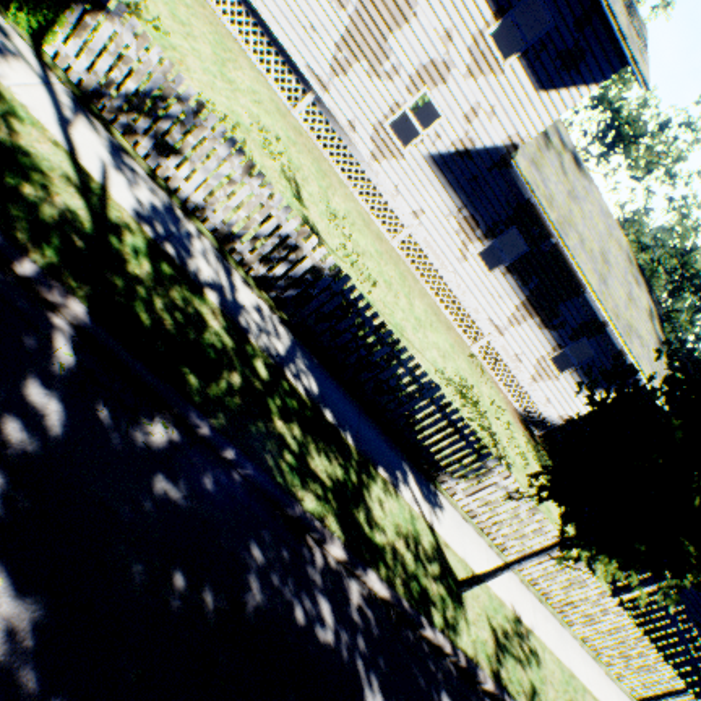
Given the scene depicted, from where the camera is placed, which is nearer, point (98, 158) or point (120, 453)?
point (120, 453)

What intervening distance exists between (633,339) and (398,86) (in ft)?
37.9

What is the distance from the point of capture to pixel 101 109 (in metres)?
7.84

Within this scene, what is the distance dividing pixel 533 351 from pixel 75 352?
57.6ft

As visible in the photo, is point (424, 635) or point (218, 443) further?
point (424, 635)

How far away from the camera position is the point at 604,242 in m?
19.9

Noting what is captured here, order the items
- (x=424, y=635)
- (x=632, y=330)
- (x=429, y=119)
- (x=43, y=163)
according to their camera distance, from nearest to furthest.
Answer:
(x=43, y=163)
(x=424, y=635)
(x=632, y=330)
(x=429, y=119)

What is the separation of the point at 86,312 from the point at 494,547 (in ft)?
29.1

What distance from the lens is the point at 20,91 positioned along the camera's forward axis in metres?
6.37

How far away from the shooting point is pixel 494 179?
56.4 ft

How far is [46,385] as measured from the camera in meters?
4.43

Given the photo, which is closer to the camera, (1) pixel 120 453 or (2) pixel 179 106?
(1) pixel 120 453

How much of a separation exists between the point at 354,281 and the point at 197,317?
268 inches

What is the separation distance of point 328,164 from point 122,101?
10.5 meters

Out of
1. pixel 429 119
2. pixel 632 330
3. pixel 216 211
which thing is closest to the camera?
pixel 216 211

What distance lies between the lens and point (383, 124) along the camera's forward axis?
16.8m

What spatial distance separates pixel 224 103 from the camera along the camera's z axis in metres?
12.4

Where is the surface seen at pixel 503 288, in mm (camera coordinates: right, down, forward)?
(5396, -2075, 18719)

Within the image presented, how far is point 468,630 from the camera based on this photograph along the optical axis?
7.62m

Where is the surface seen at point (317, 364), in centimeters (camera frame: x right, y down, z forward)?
(-55, 27, 859)

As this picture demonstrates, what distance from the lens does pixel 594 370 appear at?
64.9ft

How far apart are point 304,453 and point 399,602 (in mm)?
2368

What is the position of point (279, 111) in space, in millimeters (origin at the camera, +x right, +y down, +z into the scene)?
(-2071, -6867, 16122)
